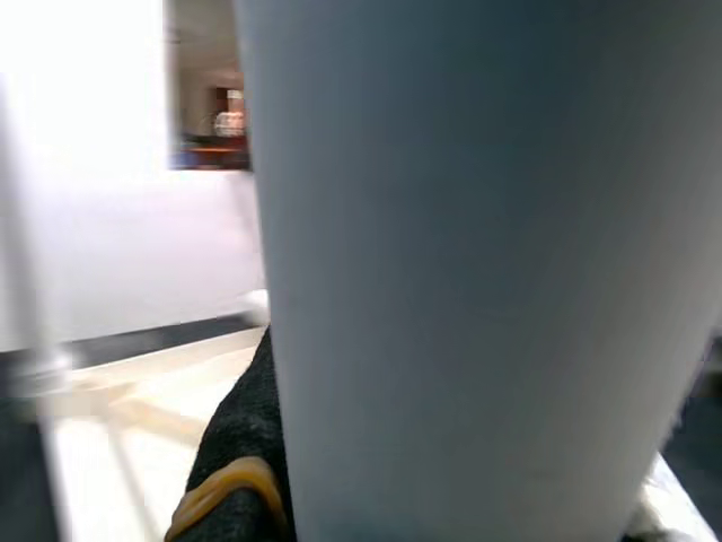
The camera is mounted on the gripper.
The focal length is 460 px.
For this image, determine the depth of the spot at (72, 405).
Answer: 16.6 inches
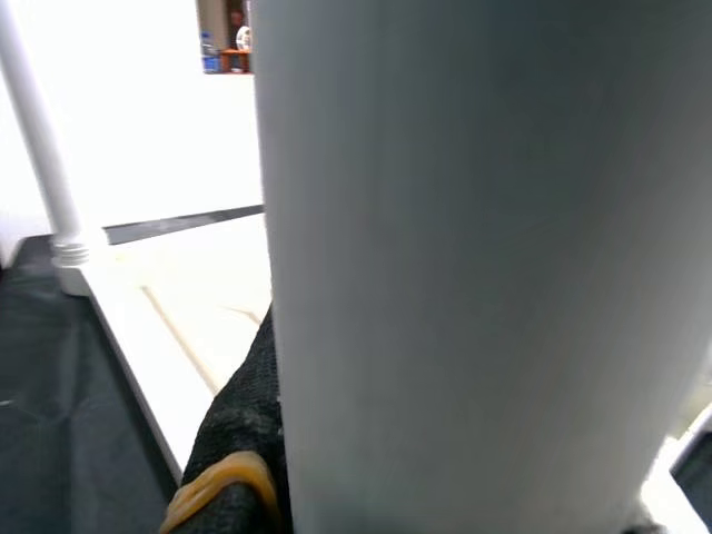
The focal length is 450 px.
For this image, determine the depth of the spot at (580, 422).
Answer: 2.0 inches
